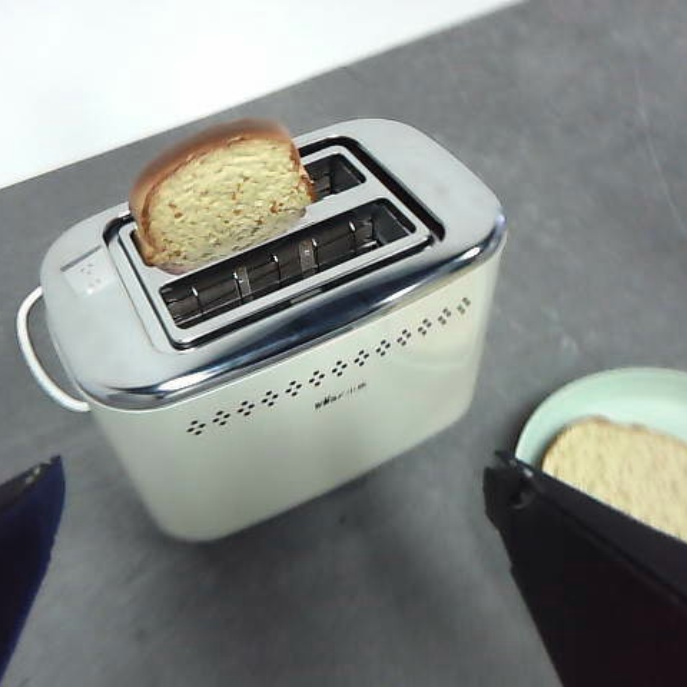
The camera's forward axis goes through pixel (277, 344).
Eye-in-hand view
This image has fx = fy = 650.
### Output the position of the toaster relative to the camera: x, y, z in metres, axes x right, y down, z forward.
(-0.012, 0.018, 0.320)

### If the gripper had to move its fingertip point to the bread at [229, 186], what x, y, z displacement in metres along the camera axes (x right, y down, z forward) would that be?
(-0.026, -0.115, 0.230)

